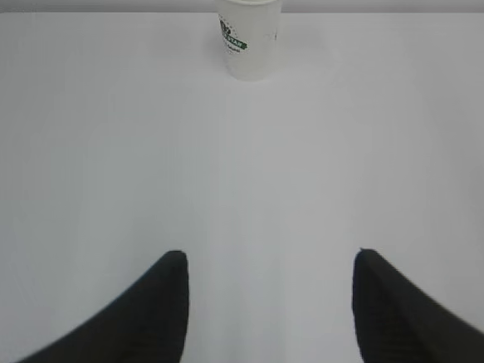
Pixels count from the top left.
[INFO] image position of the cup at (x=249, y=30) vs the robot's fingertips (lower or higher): higher
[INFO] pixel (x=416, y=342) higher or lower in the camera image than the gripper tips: lower
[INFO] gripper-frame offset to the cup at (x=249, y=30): left: 2 cm / up: 6 cm / forward: 40 cm
